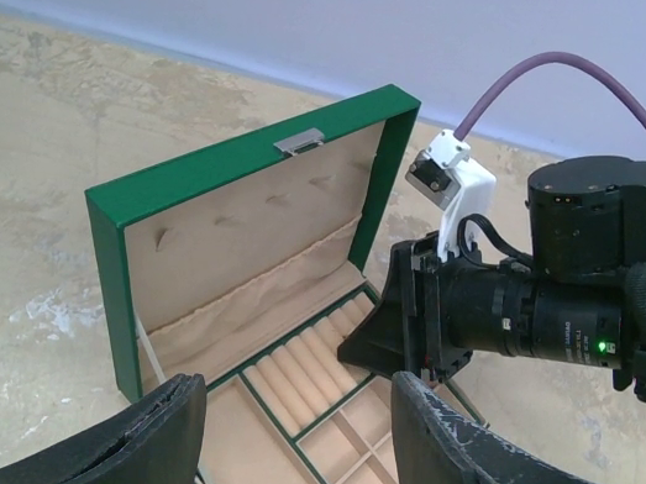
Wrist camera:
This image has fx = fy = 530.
required lateral move for the green jewelry box located at x=234, y=231	left
fingertips to the green jewelry box located at x=234, y=231 along approach axis (cm)	16.8
